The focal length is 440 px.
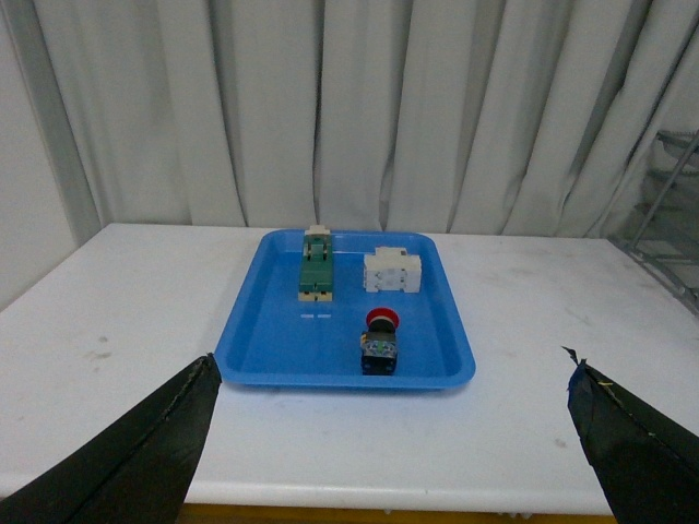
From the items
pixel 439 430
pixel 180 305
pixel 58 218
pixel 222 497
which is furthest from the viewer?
pixel 58 218

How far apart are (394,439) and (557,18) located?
566 millimetres

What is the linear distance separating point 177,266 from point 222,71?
28.6 centimetres

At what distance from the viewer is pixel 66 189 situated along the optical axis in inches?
25.73

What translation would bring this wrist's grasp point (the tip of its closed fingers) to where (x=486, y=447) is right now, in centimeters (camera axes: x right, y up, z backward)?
(11.4, -13.8, -28.7)

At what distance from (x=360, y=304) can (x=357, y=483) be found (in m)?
0.251

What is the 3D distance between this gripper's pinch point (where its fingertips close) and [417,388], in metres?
0.324

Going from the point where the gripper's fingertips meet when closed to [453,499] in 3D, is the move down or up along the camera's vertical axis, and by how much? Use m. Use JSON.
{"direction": "down", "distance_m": 0.165}

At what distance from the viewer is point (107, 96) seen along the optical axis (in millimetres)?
623

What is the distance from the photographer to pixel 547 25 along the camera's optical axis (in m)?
0.573

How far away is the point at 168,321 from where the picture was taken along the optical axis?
0.532 meters

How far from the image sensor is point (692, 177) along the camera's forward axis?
23.71 inches

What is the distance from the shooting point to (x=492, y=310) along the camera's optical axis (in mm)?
567

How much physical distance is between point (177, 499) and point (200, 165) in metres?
0.657

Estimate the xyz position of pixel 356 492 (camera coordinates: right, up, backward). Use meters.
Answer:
(0.006, -0.181, -0.349)

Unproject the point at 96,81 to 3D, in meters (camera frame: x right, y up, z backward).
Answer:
(-0.357, 0.265, -0.610)

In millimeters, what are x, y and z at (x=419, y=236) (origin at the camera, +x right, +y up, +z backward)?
(109, 50, -675)

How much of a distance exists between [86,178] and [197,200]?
0.176 metres

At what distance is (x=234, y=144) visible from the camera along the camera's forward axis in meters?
0.673

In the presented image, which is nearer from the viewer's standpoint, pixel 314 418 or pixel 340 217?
pixel 314 418

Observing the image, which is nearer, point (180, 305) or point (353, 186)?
point (180, 305)

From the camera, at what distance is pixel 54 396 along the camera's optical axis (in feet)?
1.401

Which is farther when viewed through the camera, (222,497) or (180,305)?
(180,305)

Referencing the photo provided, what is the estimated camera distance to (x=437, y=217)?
0.733 metres

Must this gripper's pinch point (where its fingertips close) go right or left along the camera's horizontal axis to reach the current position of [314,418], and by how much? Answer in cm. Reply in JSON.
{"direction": "left", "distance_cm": 4.2}

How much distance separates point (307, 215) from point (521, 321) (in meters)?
0.376

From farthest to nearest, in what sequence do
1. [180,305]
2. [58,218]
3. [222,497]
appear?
[58,218] > [180,305] > [222,497]
